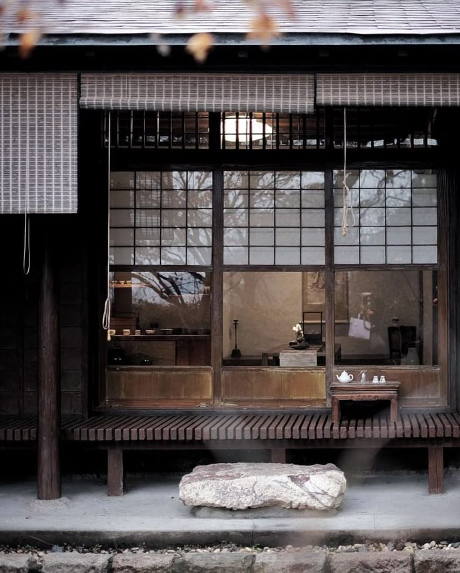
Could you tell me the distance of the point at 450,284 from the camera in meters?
9.05

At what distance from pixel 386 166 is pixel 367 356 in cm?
230

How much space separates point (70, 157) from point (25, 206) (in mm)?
640

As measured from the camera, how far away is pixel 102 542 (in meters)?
7.08

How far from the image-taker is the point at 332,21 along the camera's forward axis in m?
7.50

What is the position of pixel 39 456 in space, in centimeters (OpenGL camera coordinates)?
(-192, -171, -775)

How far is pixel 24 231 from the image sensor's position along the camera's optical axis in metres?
8.82

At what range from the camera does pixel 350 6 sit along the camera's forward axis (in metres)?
8.41

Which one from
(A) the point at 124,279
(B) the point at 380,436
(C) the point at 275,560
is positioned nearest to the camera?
(C) the point at 275,560

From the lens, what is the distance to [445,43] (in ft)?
22.8

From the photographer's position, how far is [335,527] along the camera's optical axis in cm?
708

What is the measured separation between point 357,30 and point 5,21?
332 cm

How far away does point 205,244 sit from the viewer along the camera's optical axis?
933 centimetres

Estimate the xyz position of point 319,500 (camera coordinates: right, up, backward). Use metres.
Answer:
(0.84, -2.01, -7.24)

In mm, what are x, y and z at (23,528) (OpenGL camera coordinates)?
(-1917, -2242, -7141)

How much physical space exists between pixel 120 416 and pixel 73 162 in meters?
3.18

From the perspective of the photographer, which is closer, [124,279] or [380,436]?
[380,436]

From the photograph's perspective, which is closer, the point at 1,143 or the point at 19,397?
the point at 1,143

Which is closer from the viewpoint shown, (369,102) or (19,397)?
(369,102)

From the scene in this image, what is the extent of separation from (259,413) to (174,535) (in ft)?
7.57

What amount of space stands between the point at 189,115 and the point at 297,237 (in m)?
1.98

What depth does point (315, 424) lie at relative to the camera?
8258mm

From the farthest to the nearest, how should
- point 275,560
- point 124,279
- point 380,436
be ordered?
point 124,279, point 380,436, point 275,560
